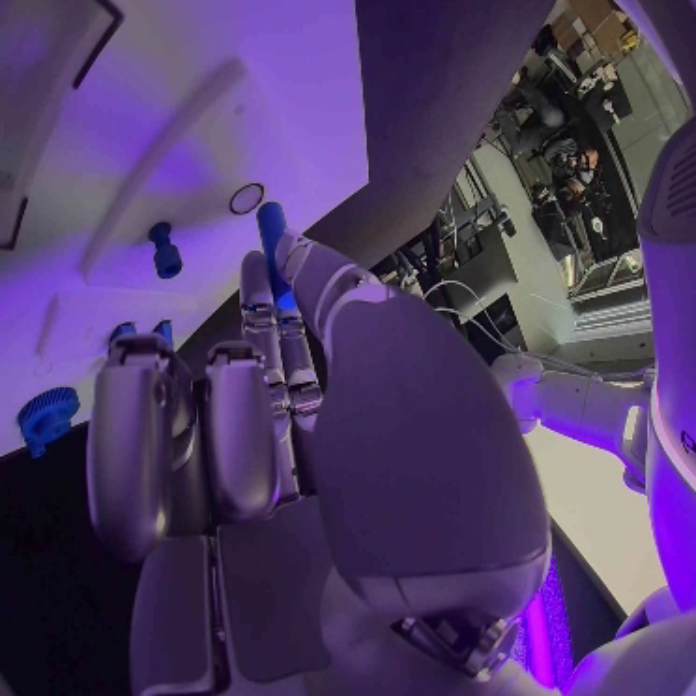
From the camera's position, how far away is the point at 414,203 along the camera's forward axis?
37.1cm

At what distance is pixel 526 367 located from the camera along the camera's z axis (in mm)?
403

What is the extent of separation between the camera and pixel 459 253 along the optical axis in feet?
4.583

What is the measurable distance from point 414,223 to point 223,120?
47.3 cm

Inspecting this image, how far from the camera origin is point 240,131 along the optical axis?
89 mm

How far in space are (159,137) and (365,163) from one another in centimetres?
16.0

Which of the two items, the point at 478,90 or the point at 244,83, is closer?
the point at 244,83

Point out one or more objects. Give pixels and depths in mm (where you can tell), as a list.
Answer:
- rectangular pocket (0, 131)
- short blue stud (161, 247): 96 mm
- small blue peg (270, 236)

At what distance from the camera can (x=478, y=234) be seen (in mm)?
1353

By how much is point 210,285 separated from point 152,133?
133mm

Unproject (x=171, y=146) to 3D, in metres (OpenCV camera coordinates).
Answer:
(-0.068, -0.062, 0.071)

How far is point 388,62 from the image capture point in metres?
0.103

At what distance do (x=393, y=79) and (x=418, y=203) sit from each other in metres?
0.282

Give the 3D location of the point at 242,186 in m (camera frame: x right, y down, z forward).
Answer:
(-0.056, -0.069, 0.117)

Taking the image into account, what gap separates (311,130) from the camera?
0.119 meters

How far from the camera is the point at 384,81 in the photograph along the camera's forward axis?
0.379 feet

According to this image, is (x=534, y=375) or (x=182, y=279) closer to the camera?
(x=182, y=279)
